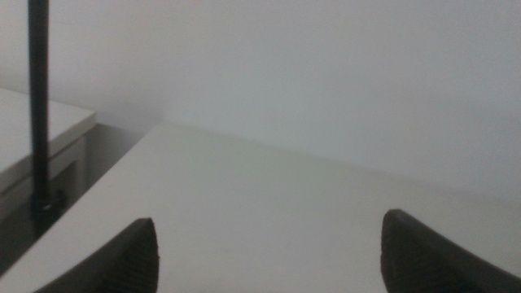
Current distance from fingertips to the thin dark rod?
It measures 0.402 meters.
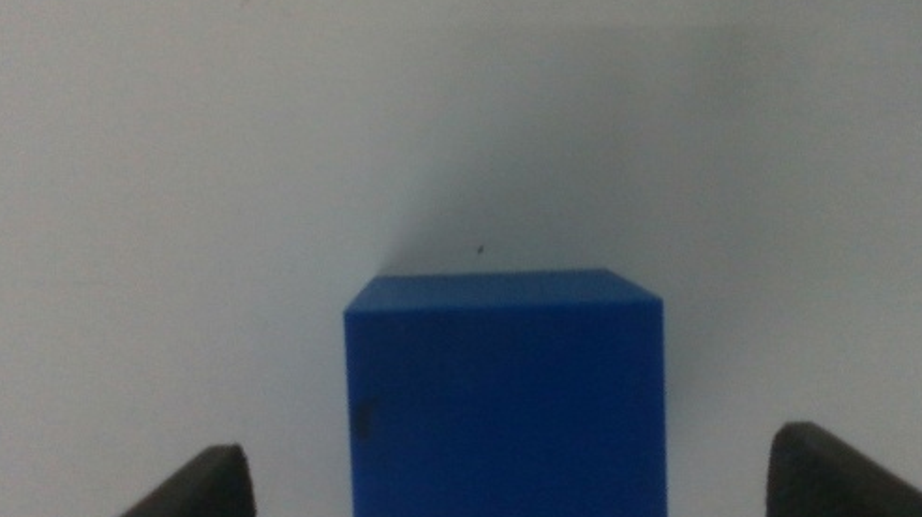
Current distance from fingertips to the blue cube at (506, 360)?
It measures 0.025 meters.
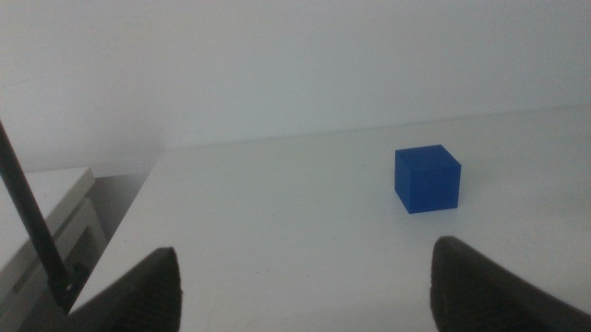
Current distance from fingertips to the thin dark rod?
It measures 0.406 meters.
